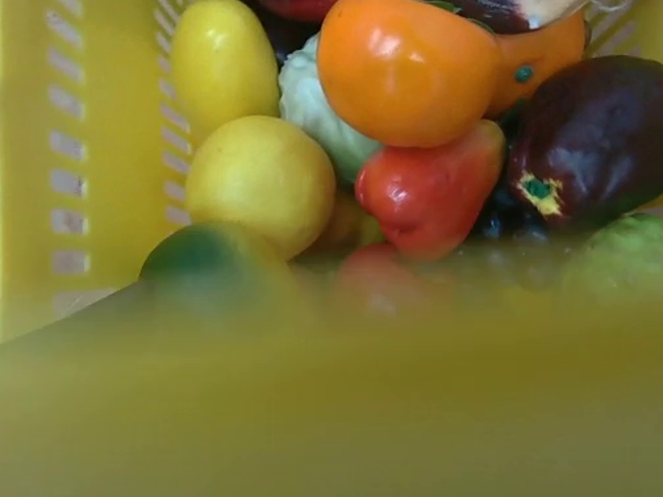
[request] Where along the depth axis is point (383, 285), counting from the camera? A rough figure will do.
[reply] roughly 10 inches
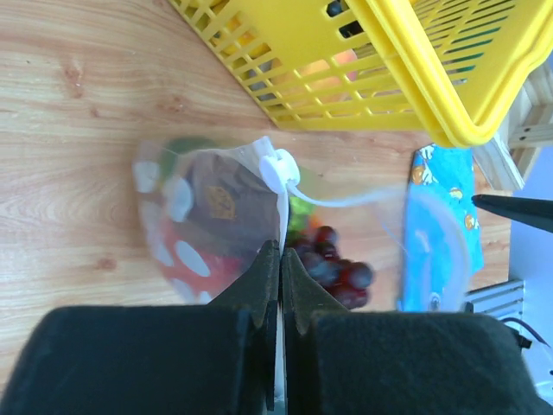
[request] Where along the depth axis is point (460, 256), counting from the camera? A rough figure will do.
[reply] roughly 24 inches
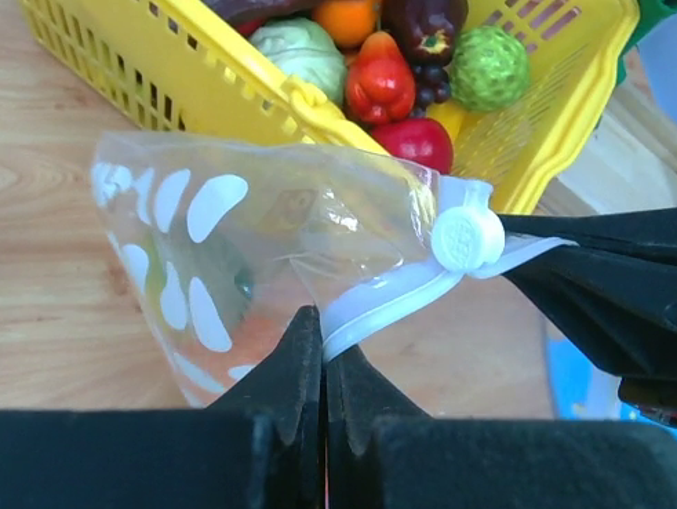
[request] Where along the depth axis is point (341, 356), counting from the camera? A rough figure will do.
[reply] roughly 4 inches
